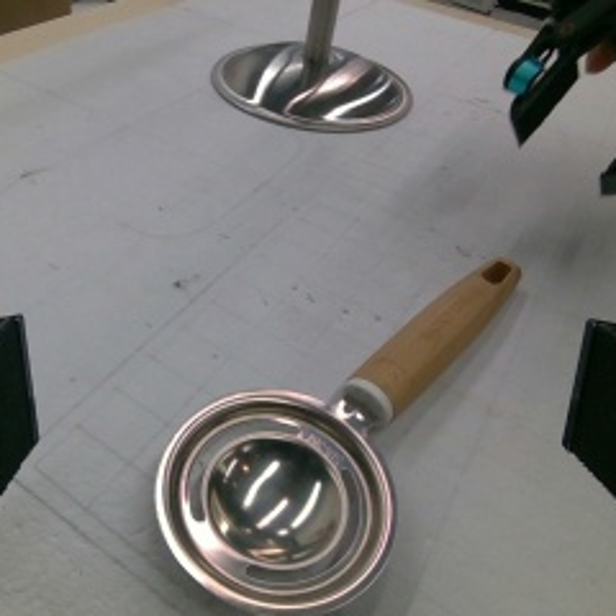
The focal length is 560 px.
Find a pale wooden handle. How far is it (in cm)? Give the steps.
Location: (404, 365)
Opposite edges: (423, 312), (462, 350)
Size in the image = sqrt((462 - 423)^2 + (350 - 312)^2) = 54 px
True size: about 2.1 cm
Depth = focal length * true size / size in the image = 560 * 2.1 / 54 = 21.8 cm
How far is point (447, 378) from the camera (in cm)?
22.2
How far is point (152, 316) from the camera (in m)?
0.231
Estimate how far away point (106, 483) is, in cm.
17.6
